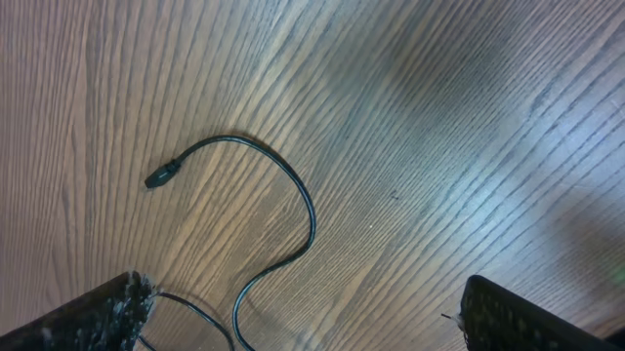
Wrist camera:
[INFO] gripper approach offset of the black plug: 7.1 inches
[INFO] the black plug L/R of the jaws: left
